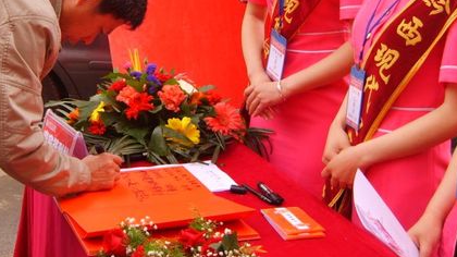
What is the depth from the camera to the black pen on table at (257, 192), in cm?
183.1
